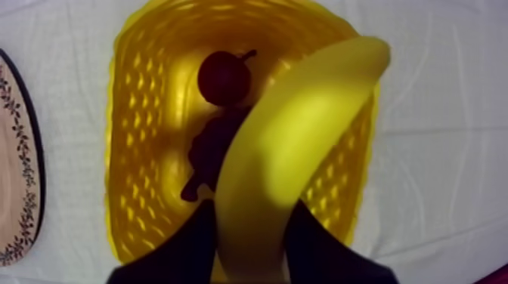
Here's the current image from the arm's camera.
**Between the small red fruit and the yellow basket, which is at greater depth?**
small red fruit

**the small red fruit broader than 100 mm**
No.

